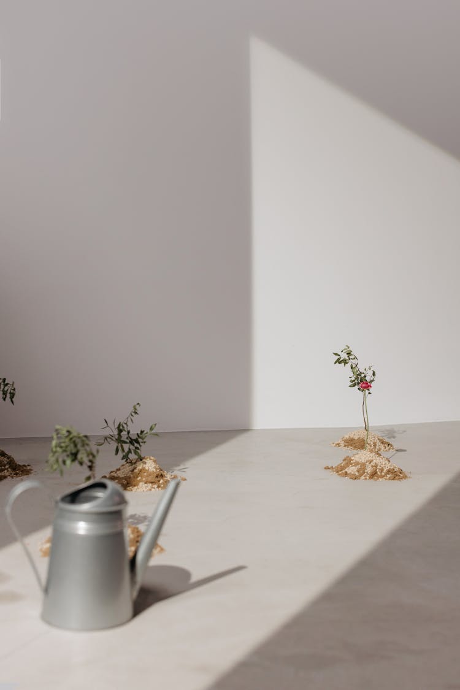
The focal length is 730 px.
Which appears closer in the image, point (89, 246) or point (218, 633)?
point (218, 633)

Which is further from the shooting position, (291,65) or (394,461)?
(291,65)

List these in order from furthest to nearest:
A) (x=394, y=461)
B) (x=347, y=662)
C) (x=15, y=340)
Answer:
1. (x=15, y=340)
2. (x=394, y=461)
3. (x=347, y=662)

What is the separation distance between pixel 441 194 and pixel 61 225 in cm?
276

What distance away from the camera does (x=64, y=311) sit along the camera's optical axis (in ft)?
15.6

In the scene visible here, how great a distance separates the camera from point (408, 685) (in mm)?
1554

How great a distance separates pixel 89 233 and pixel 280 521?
270 cm

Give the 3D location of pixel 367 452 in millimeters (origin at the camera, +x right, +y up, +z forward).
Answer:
(690, -544, 3697)

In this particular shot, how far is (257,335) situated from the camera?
16.6 ft

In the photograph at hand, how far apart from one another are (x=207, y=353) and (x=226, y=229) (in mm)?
859

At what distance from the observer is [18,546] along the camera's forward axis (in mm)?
2406

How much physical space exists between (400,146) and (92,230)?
230 centimetres

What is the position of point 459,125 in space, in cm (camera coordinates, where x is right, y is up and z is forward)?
(170, 162, 542)

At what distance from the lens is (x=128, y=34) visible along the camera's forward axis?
4.81m

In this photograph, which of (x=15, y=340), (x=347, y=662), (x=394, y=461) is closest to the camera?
(x=347, y=662)

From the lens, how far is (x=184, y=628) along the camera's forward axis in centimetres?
180

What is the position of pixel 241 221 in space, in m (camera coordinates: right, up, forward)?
(0.08, 0.85, 5.03)

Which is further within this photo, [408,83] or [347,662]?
[408,83]

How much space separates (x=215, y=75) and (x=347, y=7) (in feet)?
3.47

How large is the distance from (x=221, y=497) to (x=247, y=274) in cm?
225

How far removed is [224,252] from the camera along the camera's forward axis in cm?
500

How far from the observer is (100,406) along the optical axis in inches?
190

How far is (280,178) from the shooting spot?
5.09m
